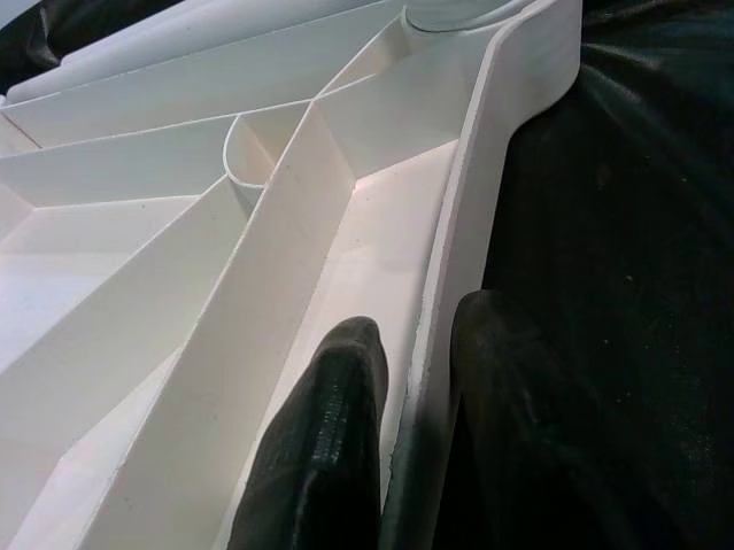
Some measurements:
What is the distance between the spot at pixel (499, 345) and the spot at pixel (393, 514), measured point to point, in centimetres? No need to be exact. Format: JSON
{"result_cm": 3}
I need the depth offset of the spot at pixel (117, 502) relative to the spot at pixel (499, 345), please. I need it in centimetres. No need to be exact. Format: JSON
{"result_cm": 2}
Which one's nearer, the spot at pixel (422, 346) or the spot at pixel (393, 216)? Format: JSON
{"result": "spot at pixel (422, 346)"}
